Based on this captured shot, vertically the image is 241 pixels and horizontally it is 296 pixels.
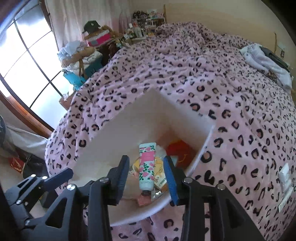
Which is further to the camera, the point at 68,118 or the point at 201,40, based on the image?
the point at 201,40

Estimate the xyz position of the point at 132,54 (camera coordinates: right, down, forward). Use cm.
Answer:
(-9.3, -50.1, 66.1)

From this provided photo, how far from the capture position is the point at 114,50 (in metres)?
1.104

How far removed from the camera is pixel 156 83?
46.5 cm

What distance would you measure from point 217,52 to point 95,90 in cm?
82.4

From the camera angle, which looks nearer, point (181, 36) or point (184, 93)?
point (184, 93)

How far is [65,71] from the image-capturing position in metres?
0.882

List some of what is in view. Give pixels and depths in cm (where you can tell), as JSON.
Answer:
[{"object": "floral hand-cream tube", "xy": [147, 167], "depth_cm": 19.8}, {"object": "small white packet", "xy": [285, 178]}, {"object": "open white box", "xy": [129, 115], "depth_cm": 17.0}]

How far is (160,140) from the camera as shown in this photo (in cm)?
28.1

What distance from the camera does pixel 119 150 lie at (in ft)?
0.666

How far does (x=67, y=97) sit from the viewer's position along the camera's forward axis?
0.969 meters

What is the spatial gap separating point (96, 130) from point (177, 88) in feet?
1.167

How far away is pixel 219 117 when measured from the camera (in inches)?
12.58

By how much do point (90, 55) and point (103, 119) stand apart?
836 millimetres

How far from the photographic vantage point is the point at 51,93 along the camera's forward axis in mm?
982

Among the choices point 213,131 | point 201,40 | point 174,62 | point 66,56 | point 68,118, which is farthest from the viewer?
point 66,56

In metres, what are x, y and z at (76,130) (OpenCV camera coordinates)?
(-0.299, 0.012, 0.429)

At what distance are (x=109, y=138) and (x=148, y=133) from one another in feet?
0.283
